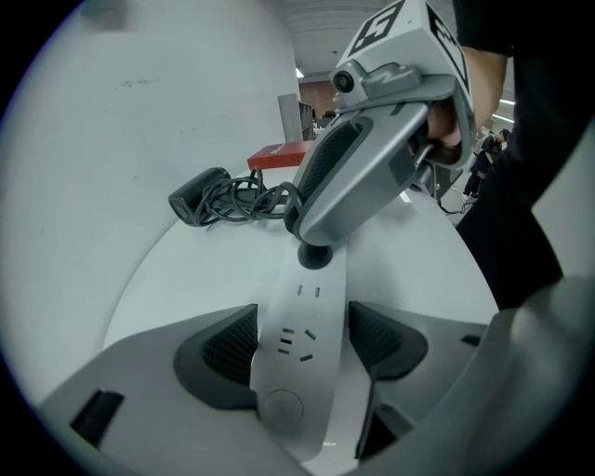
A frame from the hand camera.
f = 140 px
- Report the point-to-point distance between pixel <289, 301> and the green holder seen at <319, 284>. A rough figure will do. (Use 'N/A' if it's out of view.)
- N/A
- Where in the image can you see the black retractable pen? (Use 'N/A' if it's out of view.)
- N/A
